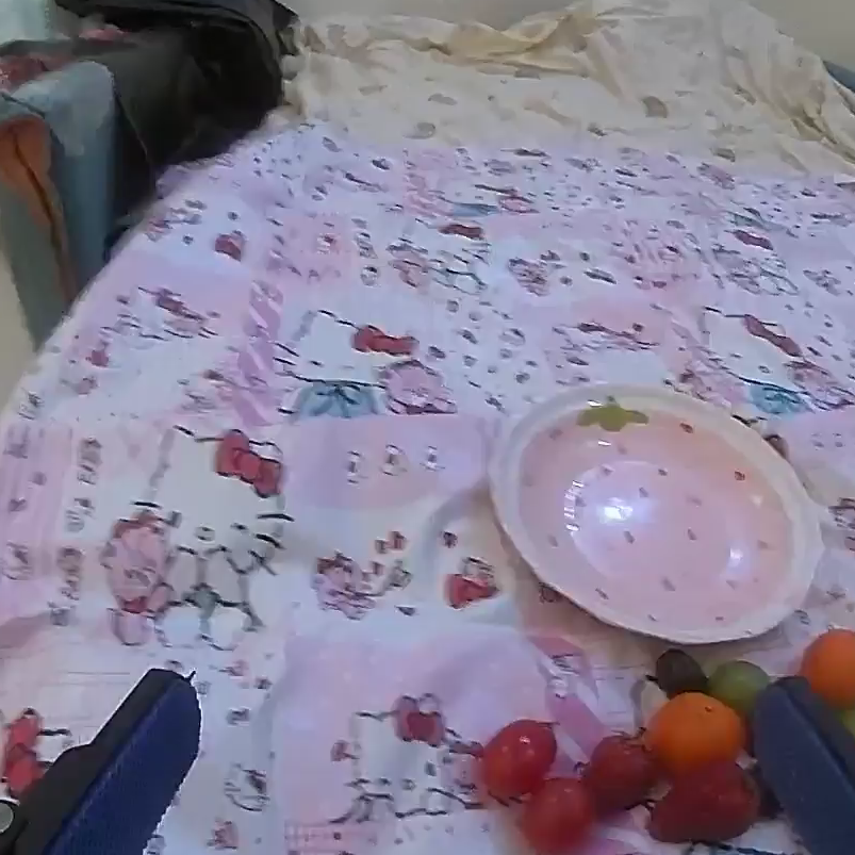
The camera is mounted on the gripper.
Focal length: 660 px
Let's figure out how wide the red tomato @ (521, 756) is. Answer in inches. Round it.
Approximately 1 in.

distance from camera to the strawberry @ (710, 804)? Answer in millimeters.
I'd estimate 223 mm.

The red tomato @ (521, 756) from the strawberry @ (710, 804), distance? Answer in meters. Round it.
Around 0.08 m, point to point.

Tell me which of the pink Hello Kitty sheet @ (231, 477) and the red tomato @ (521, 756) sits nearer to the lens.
The red tomato is the nearer one.

